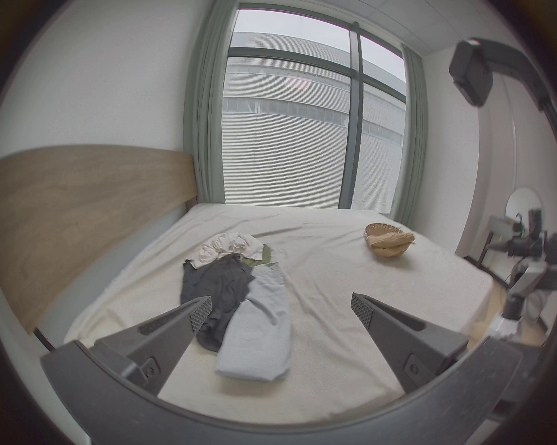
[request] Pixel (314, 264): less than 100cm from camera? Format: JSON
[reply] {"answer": true}
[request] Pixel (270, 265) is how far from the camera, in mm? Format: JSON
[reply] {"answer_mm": 571}
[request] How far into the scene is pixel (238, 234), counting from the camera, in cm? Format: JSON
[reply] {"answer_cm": 67.2}
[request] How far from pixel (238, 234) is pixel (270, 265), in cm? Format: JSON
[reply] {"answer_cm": 21.6}
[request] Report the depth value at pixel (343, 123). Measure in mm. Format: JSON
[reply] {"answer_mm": 1380}
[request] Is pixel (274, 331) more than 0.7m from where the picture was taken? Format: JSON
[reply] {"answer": false}
